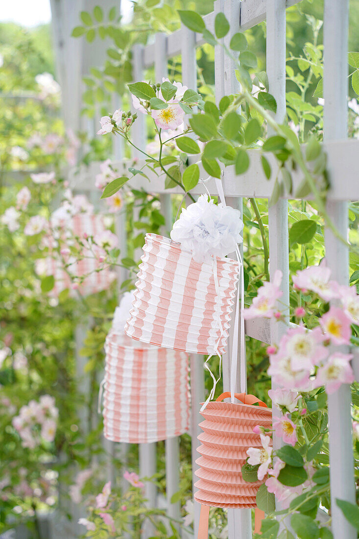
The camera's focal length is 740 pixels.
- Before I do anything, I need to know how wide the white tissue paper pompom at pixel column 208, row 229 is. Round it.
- 0.11 metres
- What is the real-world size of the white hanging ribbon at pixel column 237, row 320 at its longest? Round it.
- 0.36 metres
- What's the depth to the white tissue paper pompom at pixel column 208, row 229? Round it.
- 1.11 metres
